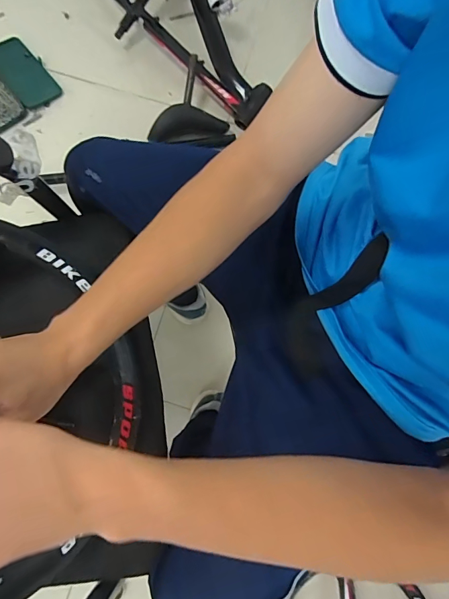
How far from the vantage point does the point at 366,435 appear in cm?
45.7

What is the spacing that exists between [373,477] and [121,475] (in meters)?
0.173

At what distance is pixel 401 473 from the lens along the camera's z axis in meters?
0.285

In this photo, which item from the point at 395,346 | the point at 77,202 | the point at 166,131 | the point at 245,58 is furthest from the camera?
the point at 245,58

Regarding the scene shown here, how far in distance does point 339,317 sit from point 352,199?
13.9 centimetres

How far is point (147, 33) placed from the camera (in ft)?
3.799

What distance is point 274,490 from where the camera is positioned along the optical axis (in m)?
0.265

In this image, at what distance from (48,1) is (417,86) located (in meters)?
1.360

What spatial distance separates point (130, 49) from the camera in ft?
3.854

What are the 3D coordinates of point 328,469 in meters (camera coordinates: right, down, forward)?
(0.071, 0.120, 0.286)

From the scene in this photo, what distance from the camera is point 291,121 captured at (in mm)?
302

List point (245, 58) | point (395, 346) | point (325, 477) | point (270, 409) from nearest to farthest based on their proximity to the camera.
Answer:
point (325, 477), point (395, 346), point (270, 409), point (245, 58)

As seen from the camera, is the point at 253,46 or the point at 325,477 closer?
the point at 325,477

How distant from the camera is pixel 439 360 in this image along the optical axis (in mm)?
331

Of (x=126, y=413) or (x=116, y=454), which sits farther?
(x=126, y=413)

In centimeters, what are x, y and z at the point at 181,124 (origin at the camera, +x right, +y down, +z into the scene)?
(-12.6, -48.1, 108.5)

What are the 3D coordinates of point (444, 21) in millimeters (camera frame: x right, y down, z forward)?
(116, -148, 225)

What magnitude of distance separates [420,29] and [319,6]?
8.7 centimetres

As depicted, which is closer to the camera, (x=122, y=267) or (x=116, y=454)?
(x=116, y=454)

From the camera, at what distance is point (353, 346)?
0.465m

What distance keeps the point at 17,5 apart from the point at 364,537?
5.034 feet

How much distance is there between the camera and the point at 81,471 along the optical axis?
0.222m

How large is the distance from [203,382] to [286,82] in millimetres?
729
